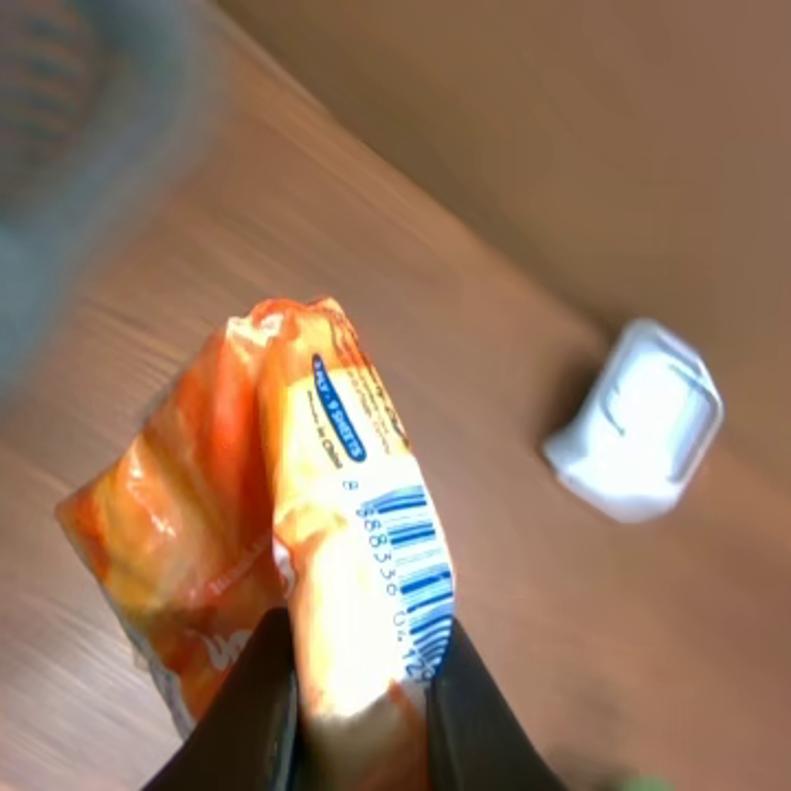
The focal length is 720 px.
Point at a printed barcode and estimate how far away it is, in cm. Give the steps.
Pixel: (425, 581)
Endpoints: (392, 490), (444, 649)
Apparent span = √((444 - 392)² + (649 - 490)²) = 167 px
True span ≈ 1.9 cm
Depth = focal length · true span / apparent span = 720 · 1.9 / 167 = 8.2 cm
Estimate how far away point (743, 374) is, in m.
0.645
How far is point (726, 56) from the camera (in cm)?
44.1
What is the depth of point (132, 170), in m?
0.539
